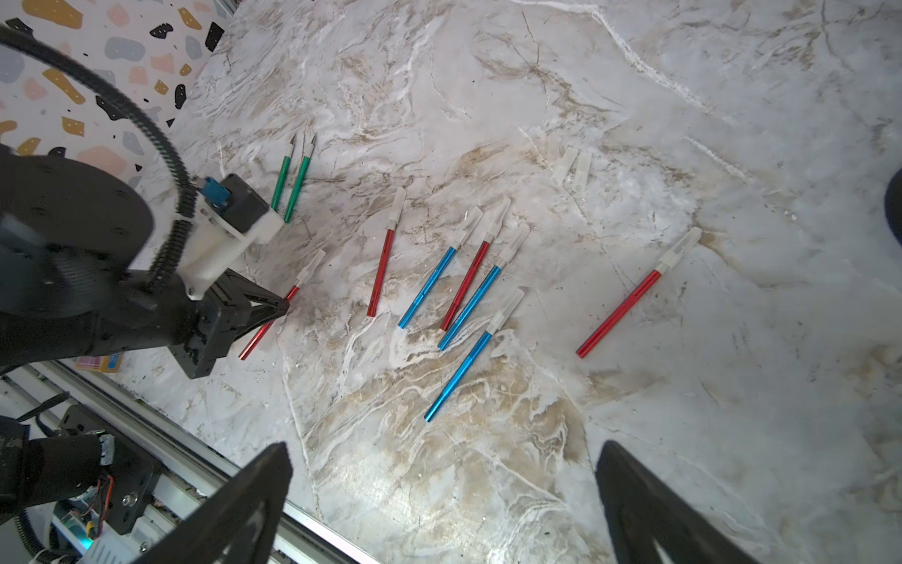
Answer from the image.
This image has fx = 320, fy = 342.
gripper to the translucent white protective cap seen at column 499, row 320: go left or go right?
right

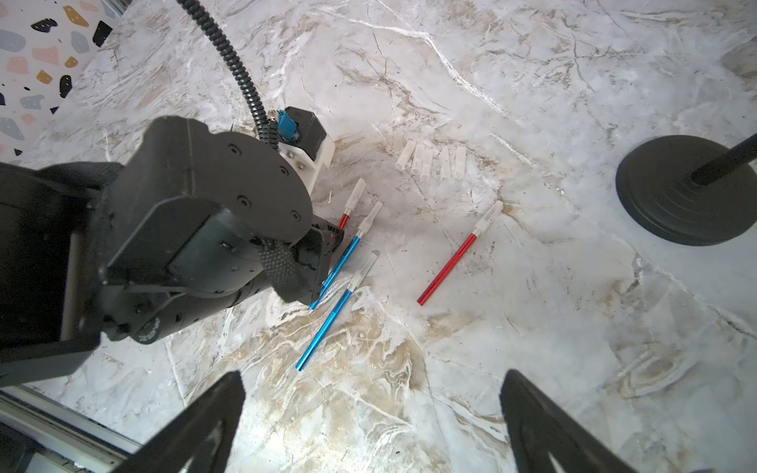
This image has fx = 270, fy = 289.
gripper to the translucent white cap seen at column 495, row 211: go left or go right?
right

